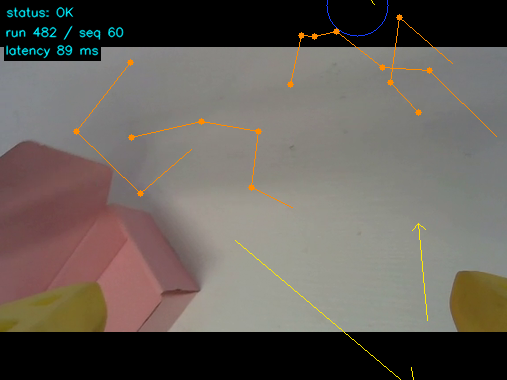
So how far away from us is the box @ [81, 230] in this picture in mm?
289
